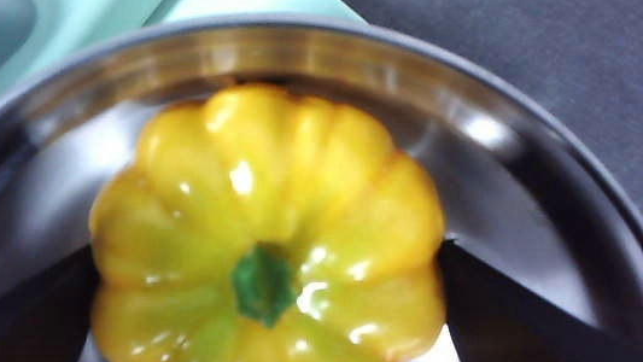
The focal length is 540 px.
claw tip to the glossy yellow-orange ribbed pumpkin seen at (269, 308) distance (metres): 0.03
